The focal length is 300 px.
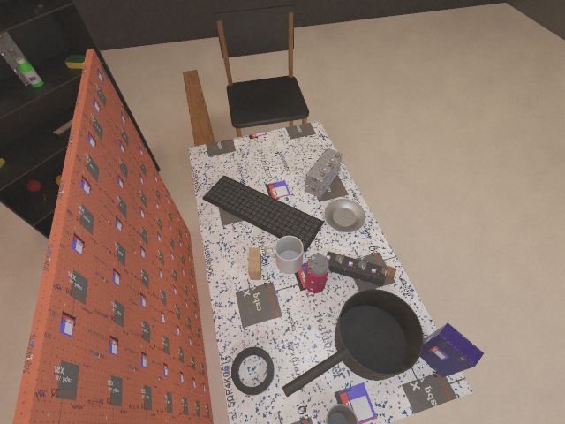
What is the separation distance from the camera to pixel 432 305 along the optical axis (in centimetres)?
150.1

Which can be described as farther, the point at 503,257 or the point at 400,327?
the point at 503,257

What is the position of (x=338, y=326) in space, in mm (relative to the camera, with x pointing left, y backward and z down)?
(-136, -733, 278)

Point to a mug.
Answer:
(287, 252)

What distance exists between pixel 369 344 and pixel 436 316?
0.85 m

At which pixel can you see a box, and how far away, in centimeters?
(254,263), 89.5 centimeters

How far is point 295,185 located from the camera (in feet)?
3.77

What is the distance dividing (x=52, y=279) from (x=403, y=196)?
1.82 metres

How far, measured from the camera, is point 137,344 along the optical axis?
72.0cm

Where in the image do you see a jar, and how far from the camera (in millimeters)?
(316, 273), 788 millimeters

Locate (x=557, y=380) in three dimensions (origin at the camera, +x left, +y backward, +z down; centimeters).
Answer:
(-118.3, -129.9, 72.3)

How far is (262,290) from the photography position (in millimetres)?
912

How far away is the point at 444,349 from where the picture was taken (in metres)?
0.68

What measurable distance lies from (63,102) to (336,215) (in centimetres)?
162.1

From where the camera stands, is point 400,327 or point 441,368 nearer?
point 441,368

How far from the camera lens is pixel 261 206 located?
1076mm

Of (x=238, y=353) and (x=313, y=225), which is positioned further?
(x=313, y=225)

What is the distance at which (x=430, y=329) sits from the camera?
0.83m

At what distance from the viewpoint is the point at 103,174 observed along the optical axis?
2.519 feet

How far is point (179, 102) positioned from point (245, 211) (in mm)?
1893
